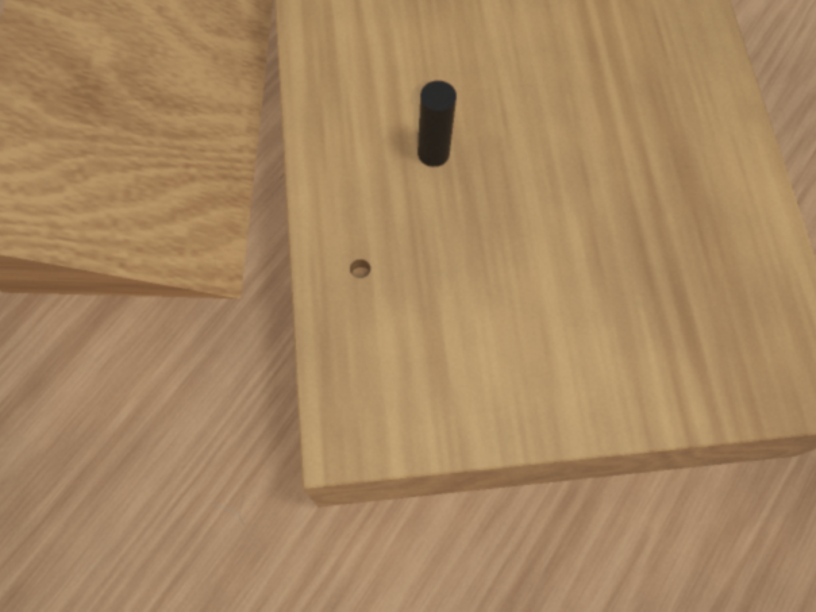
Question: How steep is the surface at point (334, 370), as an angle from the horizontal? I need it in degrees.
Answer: 0

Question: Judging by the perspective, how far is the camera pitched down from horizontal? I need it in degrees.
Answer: 69

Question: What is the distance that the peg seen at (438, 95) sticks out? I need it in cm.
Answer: 3

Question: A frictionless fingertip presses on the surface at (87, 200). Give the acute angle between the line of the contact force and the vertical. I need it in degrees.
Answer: 26

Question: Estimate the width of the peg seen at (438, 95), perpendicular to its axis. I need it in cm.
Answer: 1

